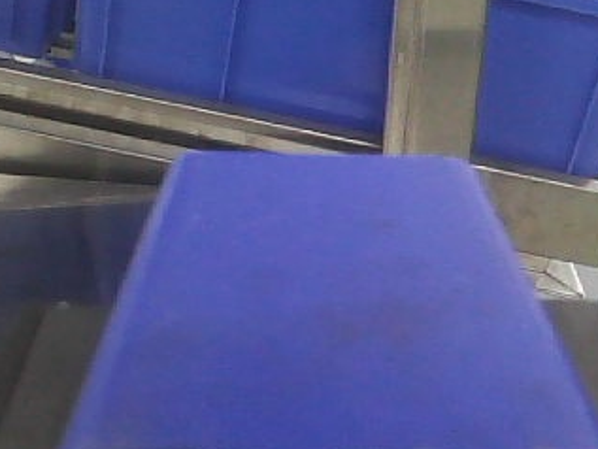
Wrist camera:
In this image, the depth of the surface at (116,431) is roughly 7.2 cm.
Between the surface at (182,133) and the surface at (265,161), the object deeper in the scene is the surface at (182,133).
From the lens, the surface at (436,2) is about 63.9 cm away.
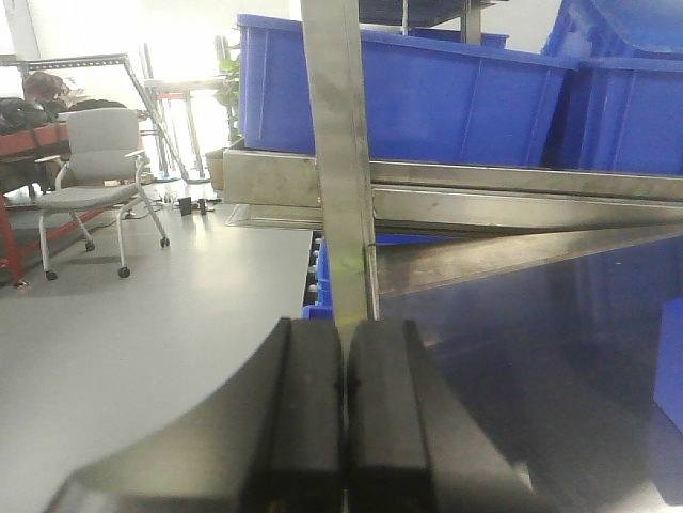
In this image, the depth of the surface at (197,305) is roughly 215.9 cm.
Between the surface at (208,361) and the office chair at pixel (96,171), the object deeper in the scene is the office chair at pixel (96,171).
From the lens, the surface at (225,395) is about 8.5 cm away.
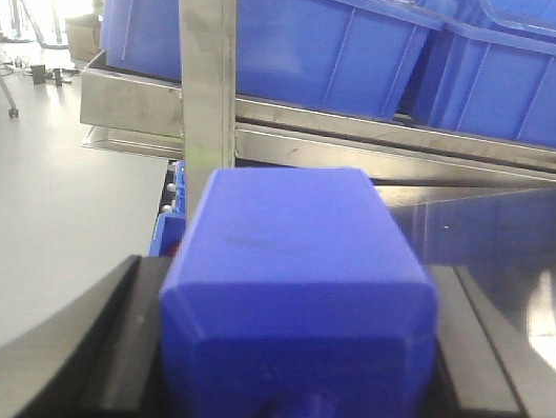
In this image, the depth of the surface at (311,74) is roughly 74.0 cm.
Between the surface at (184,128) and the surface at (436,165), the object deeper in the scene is the surface at (436,165).
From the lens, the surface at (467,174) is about 73.4 cm away.
